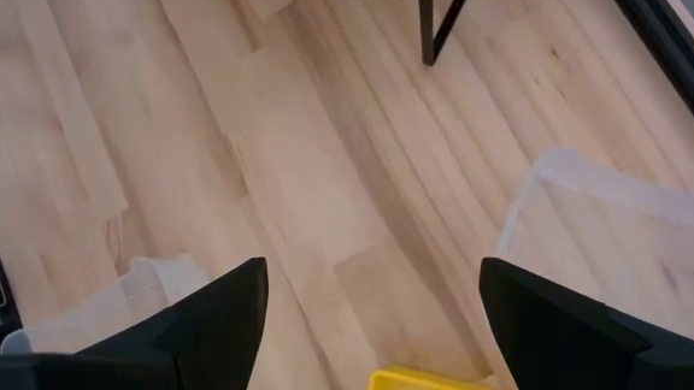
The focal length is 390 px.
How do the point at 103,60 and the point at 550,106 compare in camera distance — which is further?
the point at 103,60

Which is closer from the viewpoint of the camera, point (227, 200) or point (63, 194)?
point (227, 200)

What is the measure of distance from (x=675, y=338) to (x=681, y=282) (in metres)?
0.346

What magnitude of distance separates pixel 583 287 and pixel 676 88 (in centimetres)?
18.6

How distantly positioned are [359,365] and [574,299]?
32.8 centimetres

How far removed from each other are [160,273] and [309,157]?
0.210 meters

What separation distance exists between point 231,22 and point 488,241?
0.356 m

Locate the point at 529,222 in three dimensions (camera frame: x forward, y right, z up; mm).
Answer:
(351, 164, -24)

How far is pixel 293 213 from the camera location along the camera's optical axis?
39.9 centimetres

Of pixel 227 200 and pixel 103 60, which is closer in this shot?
pixel 227 200

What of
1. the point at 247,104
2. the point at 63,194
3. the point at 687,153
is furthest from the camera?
the point at 63,194

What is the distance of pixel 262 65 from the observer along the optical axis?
42.1 cm

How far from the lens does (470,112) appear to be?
371mm

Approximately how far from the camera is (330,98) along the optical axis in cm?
40.1

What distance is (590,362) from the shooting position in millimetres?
66

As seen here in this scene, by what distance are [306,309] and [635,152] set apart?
33.1 centimetres

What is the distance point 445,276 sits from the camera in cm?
36.2

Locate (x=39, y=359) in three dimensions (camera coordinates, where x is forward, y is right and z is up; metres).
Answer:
(0.034, -0.028, -0.015)

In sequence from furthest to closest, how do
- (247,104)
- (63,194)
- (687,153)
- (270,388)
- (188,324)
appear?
(63,194)
(247,104)
(270,388)
(687,153)
(188,324)

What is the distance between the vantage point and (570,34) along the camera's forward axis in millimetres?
358

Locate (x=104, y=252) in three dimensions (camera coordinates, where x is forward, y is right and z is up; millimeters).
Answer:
(443, -281, -66)

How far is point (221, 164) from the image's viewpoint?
1.381ft

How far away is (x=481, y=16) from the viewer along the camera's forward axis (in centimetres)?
37.7
